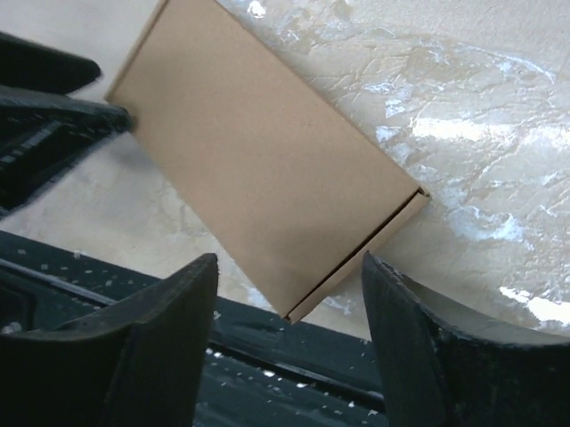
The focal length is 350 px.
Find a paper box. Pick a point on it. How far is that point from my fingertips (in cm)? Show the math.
Where the fingertips would meet: at (288, 261), depth ≈ 14.9 cm
Paper box: at (268, 151), depth ≈ 17.6 cm
Forward = object depth − fingertip depth = 17.6 − 14.9 = 2.7 cm
Right of the fingertips ≈ -1.0 cm
Down from the fingertips ≈ -5.2 cm
Distance = √(forward² + right² + down²) = √(2.7² + (-1.0)² + (-5.2)²) = 5.9 cm
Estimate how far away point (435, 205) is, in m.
0.193
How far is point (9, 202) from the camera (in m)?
0.178
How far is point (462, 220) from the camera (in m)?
0.188
